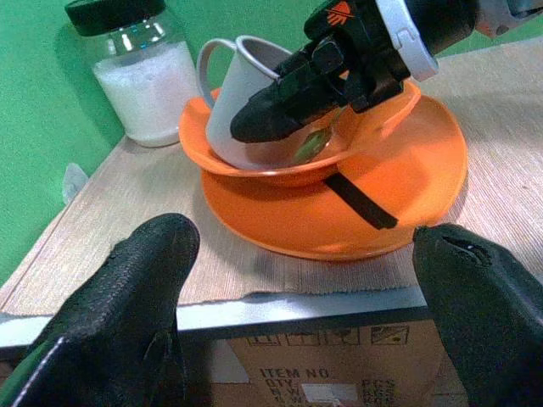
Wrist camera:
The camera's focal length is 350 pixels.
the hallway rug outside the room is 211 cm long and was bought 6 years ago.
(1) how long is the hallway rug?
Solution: 211 cm
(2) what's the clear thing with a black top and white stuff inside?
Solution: a jar
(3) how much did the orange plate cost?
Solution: can't tell from the photo
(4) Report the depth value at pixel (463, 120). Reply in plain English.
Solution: Depth: 320 mm.
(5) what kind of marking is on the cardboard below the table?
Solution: it has dark printed text, including the words "item no".
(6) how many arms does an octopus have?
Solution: eight
